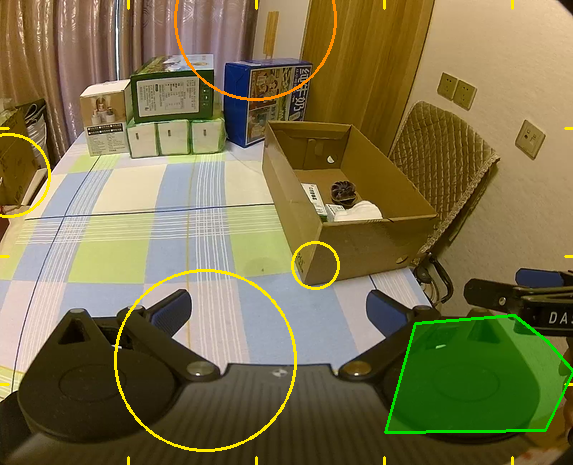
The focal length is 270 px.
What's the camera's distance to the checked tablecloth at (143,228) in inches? about 17.8 inches
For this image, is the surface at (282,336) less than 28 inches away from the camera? yes
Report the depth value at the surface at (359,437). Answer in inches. about 1.5 inches
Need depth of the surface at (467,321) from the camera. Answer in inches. about 2.8 inches
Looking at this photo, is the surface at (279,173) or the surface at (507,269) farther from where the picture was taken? the surface at (507,269)
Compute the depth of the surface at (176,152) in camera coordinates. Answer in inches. about 25.0 inches
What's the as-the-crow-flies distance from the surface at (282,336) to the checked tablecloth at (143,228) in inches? about 12.4 inches
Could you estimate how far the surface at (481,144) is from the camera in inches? about 24.2 inches
